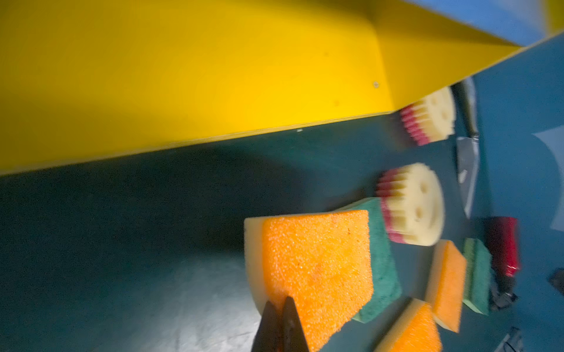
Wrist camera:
The spot at (293, 39) closer than 30 cm to the lens? Reply YES or NO.

YES

Which one is deeper in the image, the spot at (425, 145) or the spot at (265, 223)?

It's the spot at (425, 145).

Depth estimate for the spot at (187, 321), please. Report lengths in cm. A rough figure will do.

That's 14 cm.

closer to camera: the spot at (483, 298) or the spot at (361, 166)?

The closer one is the spot at (361, 166).

Find the distance between the spot at (387, 318) and the camera. Report lengths in cm. A rough figure will do.

Close to 26 cm.

What's the 3D distance the spot at (187, 321) to the spot at (293, 39) (cm)? A rough figure will do.

Looks like 25 cm.

Can you estimate how far the spot at (361, 166) is from the spot at (265, 223) (cm)? A rough figure will do.

It's about 20 cm.

